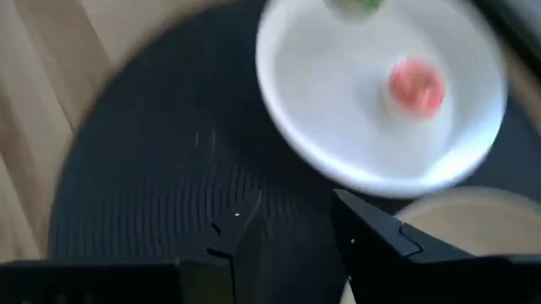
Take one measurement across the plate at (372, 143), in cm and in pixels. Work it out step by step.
Actual span ≈ 19.0 cm
Opposite edges: (264, 98), (505, 98)
Span in pixels = 505 − 264 = 241 px
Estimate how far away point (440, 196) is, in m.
0.201
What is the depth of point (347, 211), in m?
0.088
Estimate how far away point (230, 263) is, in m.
0.058
